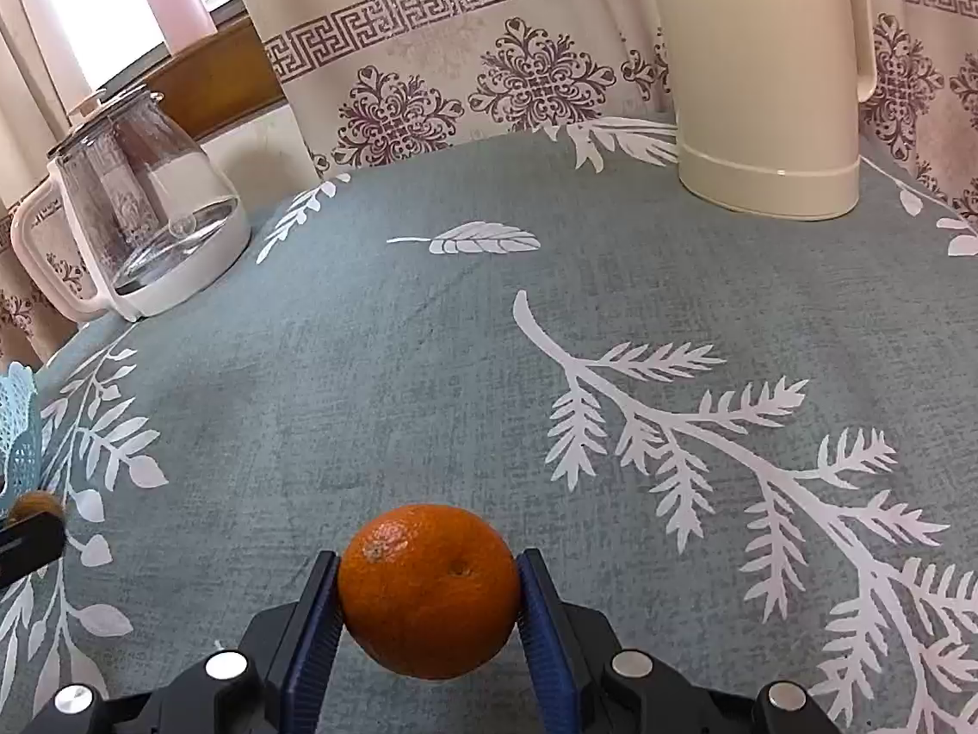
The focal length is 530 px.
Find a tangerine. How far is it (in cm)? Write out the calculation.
Position in the image: (426, 577)
Edge pixels: (338, 591), (519, 591)
Size in pixels = 519 - 338 = 181 px
Real size: about 3.8 cm
Depth = focal length * real size / size in pixels = 530 * 3.8 / 181 = 11.1 cm
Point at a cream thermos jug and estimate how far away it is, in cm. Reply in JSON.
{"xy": [752, 122], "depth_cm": 20.9}
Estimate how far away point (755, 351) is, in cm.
17.1
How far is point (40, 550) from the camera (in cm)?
15.0
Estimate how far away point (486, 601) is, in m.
0.102
